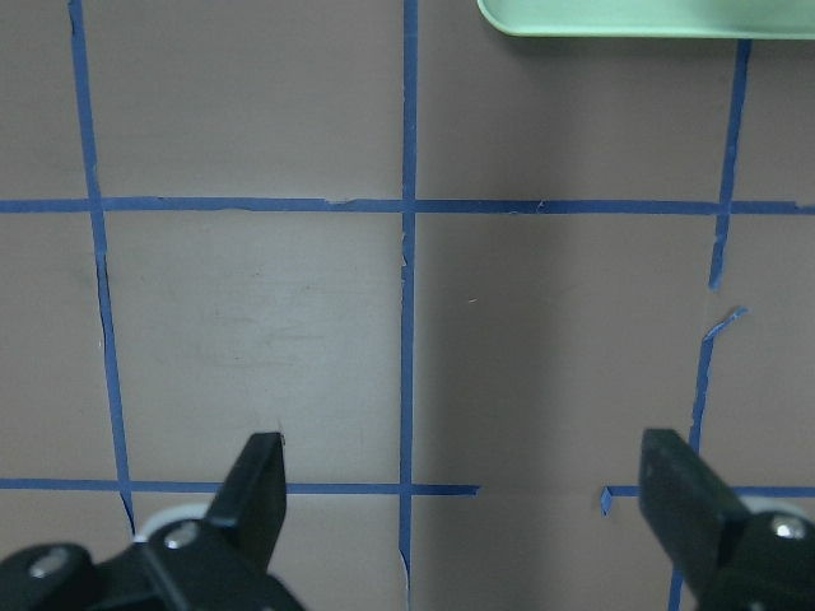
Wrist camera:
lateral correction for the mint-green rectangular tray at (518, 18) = Right.
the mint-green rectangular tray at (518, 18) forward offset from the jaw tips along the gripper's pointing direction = 30.0 centimeters.
